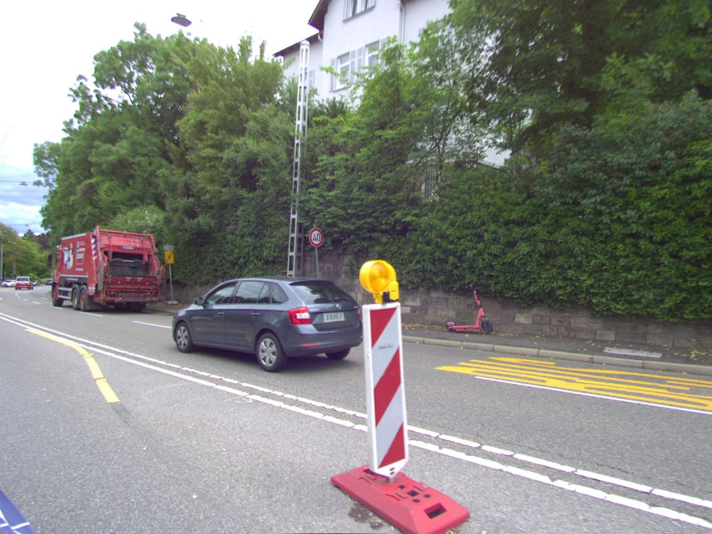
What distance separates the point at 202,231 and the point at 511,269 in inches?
524

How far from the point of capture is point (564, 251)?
970 centimetres

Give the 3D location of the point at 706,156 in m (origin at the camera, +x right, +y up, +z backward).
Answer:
(6.09, 1.87, -8.01)

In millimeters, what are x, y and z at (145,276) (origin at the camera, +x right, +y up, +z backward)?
(-9176, -378, -18934)

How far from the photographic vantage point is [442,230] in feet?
37.7

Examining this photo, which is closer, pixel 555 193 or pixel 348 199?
pixel 555 193

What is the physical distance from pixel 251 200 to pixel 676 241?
44.2 feet

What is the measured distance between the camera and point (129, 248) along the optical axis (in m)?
18.2

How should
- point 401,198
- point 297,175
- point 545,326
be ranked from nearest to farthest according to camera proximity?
point 545,326 → point 401,198 → point 297,175

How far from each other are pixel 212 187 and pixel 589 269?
14.1 metres

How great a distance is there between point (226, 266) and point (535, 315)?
1253 cm

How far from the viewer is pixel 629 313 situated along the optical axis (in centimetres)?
928

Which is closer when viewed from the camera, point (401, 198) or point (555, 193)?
point (555, 193)

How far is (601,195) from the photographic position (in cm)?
951

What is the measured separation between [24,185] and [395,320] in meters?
37.6

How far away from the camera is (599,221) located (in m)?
9.26

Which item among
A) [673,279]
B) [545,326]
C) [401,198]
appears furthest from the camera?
[401,198]

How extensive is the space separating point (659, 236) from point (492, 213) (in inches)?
128

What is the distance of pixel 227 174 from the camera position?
57.2 feet

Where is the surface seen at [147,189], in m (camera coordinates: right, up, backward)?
(-15.12, 5.44, -31.50)

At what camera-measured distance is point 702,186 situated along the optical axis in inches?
319

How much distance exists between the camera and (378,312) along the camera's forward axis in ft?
20.3
